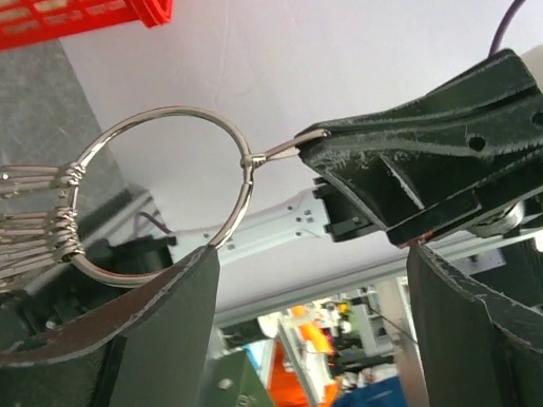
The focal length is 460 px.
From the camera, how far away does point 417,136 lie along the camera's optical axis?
19.6 cm

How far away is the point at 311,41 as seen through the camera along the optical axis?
0.77 m

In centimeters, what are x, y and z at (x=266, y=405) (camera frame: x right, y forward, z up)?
(-0.8, 97.2, -42.8)

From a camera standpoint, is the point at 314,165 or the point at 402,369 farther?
the point at 402,369

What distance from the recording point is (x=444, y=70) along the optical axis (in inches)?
29.99

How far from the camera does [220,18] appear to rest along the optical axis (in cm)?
77.6

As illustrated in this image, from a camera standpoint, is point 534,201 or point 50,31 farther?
point 50,31

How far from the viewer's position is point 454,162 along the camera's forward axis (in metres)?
0.22

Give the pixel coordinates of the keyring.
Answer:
(163, 198)

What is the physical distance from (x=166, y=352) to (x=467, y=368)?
62mm

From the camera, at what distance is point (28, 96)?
646mm

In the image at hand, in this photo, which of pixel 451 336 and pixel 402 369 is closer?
pixel 451 336

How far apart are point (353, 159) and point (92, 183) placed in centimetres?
61.8

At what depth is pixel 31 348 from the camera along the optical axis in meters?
0.07

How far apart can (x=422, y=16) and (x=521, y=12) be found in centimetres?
16.6

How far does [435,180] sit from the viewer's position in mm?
225

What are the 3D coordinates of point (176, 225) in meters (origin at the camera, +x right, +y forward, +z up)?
(-0.181, 0.912, -0.042)

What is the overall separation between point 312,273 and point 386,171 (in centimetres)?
71.4
